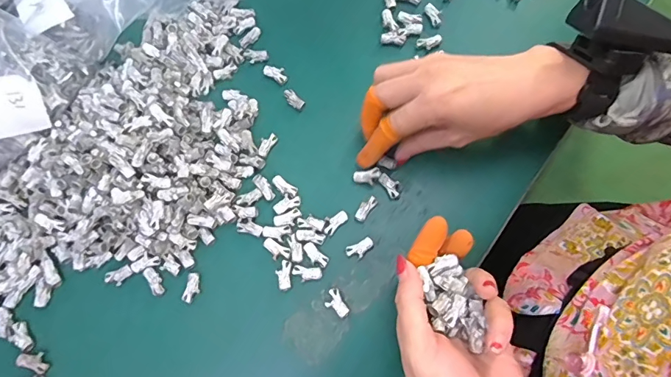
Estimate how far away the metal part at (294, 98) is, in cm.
37.5
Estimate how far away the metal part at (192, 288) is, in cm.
32.8
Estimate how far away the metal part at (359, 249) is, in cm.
33.2
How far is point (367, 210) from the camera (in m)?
0.339
